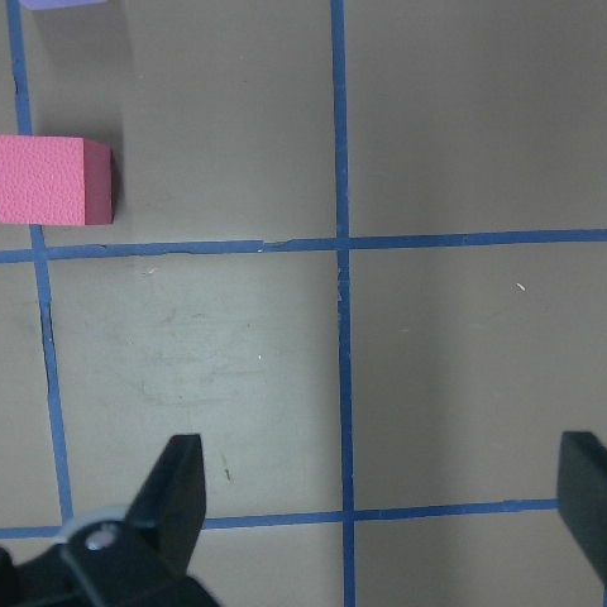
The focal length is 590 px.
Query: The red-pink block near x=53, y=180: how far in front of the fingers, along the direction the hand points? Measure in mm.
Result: ~255 millimetres
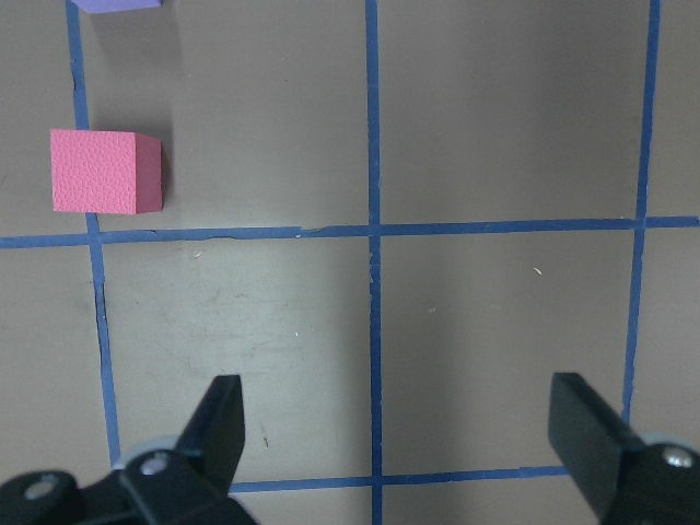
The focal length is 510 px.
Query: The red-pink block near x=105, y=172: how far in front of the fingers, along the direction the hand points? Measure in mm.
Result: ~224 millimetres
